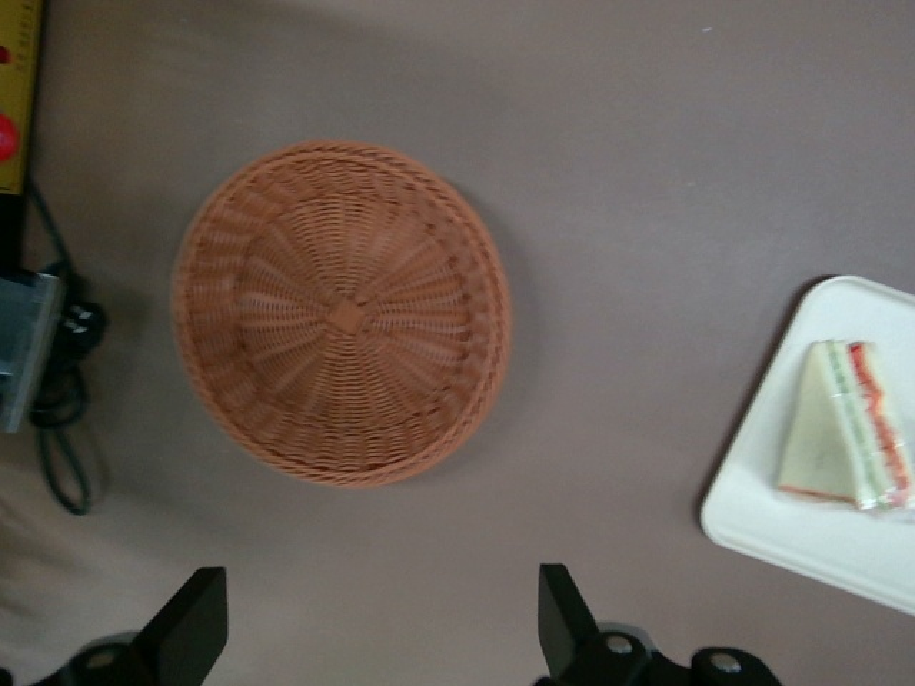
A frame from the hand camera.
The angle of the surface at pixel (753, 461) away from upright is 90 deg.
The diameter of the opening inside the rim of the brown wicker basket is 27.3 cm.
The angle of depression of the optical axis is 78 deg.
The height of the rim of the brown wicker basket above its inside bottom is 4.5 cm.
